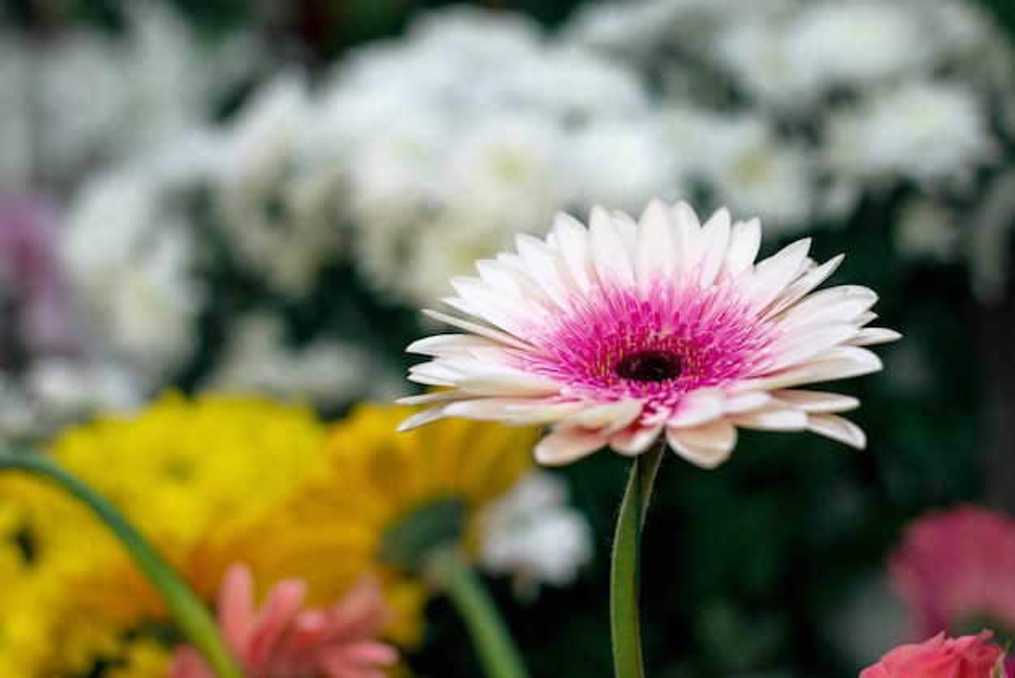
Does the yellow flower located at (389,505) fit in 5 cm of space side to side? Return a boolean. false
Whats the length of the dark flower center
(in cm) approximately 1.3 cm
If you stretched a string from the yellow flower located at (389,505) straight to the dark flower center located at (649,365), how long would it be? (in cm) approximately 21.9 cm
Order the yellow flower located at (389,505) and the gerbera petal located at (511,409) by distance to the camera: which is closest? the gerbera petal
